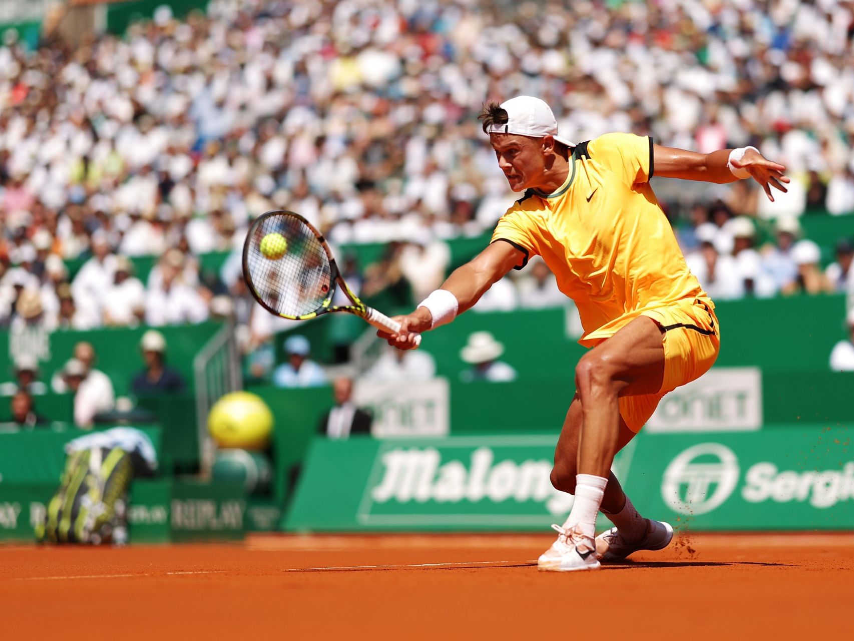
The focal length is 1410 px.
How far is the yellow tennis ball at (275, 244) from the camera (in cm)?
635.5
